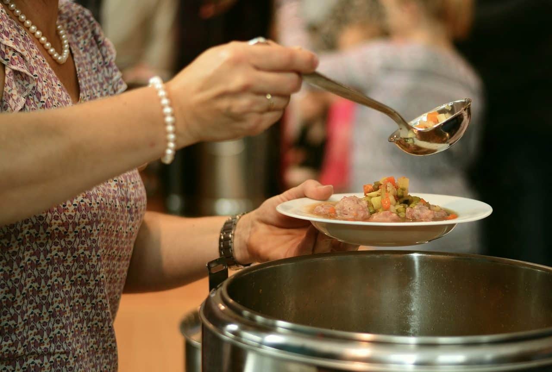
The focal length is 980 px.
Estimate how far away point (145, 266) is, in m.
1.226
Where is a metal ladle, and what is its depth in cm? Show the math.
Position in the image: (406, 129)
Edge pixels: (249, 43), (459, 138)
Size in the image = sqrt((459 - 249)^2 + (138 - 43)^2) = 230 px
Physical size ≈ 25.6 cm
Distance = focal length * physical size / size in the image = 980 * 25.6 / 230 = 109.1 cm
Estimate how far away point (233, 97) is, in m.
0.890
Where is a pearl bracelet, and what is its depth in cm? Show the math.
Position in the image: (167, 119)
Edge pixels: (158, 76), (172, 160)
Size in the image = sqrt((172 - 158)^2 + (160 - 76)^2) = 85 px
Physical size ≈ 7.7 cm
Distance = focal length * physical size / size in the image = 980 * 7.7 / 85 = 88.8 cm
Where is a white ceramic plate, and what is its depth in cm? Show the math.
Position in the image: (388, 229)
Edge pixels: (277, 211), (491, 212)
Size in the image = sqrt((491 - 277)^2 + (212 - 211)^2) = 214 px
Physical size ≈ 22.4 cm
Distance = focal length * physical size / size in the image = 980 * 22.4 / 214 = 102.6 cm
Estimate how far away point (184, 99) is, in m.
0.886
